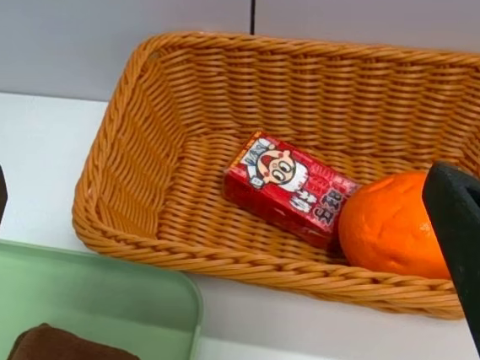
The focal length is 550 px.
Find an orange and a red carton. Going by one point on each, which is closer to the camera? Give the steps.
Orange: pixel (384, 223), depth ≈ 32.1 cm
Red carton: pixel (283, 185), depth ≈ 38.6 cm
Depths: 32.1 < 38.6
Answer: orange
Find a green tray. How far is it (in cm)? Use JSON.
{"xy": [129, 305], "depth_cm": 39.2}
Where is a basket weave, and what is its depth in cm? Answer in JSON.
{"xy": [384, 107], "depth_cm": 41.0}
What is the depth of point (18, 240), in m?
0.44
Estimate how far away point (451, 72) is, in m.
0.38
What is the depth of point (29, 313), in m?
0.40
